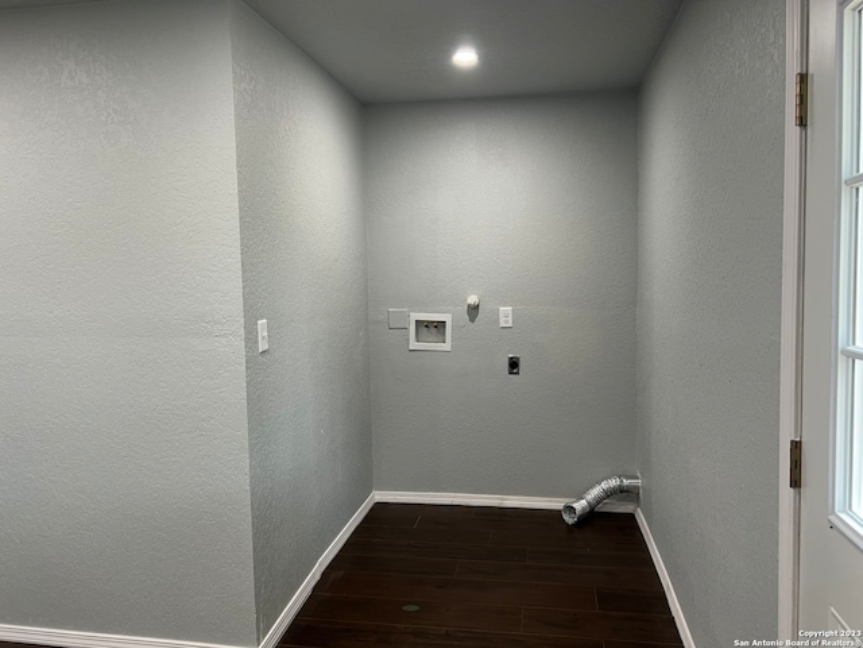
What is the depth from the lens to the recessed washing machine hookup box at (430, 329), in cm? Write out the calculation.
Edge pixels: (408, 330), (452, 330)
True size across the view: about 26.9 cm
Apparent size = 452 - 408 = 44 px
Focal length: about 620 px
Depth = focal length * true size / apparent size = 620 * 26.9 / 44 = 379.0 cm
